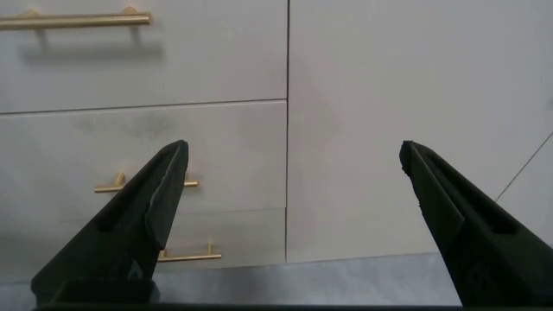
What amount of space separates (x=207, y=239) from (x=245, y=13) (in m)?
0.485

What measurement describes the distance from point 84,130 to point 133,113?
0.078 meters

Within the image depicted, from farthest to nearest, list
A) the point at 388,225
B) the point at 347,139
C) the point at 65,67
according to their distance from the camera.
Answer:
the point at 388,225 > the point at 347,139 > the point at 65,67

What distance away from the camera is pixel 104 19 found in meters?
0.271

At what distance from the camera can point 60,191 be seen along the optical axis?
46.7 cm

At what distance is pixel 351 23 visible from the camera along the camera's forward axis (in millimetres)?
305

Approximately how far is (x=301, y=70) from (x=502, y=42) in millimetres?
236

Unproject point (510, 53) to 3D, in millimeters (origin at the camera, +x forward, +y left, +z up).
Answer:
(337, -283, 122)

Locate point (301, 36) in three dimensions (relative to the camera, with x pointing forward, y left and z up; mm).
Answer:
(314, -30, 131)

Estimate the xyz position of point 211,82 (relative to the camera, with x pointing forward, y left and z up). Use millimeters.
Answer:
(348, 78, 88)

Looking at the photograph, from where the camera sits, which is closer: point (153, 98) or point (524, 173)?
point (153, 98)

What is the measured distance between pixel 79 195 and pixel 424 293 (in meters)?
0.783

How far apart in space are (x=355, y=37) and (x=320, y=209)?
36.3 cm

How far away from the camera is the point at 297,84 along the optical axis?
14.14 inches

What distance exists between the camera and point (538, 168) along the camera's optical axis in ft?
1.635

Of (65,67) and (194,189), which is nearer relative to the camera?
(65,67)

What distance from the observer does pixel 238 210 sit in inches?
21.85

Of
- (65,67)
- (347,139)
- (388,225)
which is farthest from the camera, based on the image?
(388,225)

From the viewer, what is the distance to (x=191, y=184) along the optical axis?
1.487ft

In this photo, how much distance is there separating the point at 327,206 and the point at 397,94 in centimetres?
27.9

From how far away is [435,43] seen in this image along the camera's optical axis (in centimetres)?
32.5

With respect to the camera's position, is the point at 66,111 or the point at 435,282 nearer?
the point at 66,111

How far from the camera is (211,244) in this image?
63.7 centimetres
